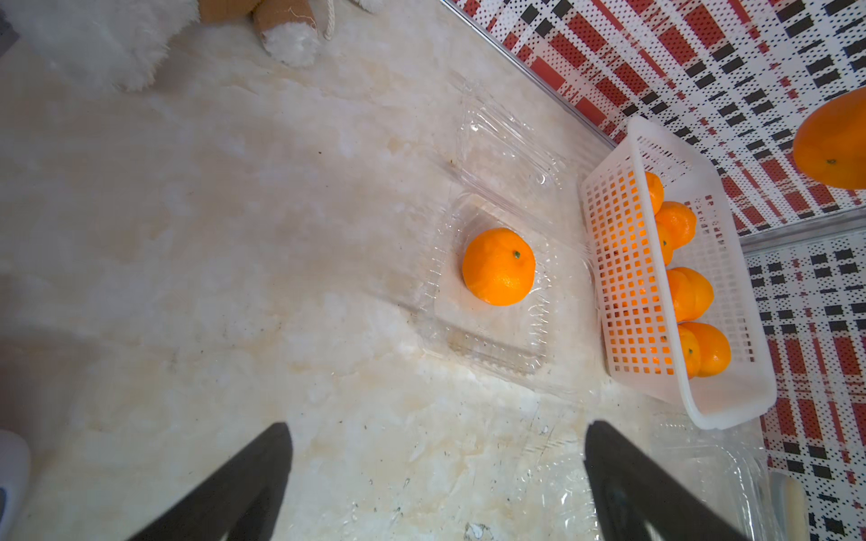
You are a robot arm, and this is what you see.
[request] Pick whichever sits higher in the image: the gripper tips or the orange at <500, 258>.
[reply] The orange at <500, 258>
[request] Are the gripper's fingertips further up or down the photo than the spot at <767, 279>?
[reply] Down
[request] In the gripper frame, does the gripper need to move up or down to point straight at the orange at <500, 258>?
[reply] Down
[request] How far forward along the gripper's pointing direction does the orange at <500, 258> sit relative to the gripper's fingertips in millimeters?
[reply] 192 millimetres
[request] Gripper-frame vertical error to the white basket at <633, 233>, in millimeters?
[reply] 44 millimetres down
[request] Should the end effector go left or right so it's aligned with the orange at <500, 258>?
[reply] Right
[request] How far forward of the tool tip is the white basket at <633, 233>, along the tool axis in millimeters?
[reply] 283 millimetres
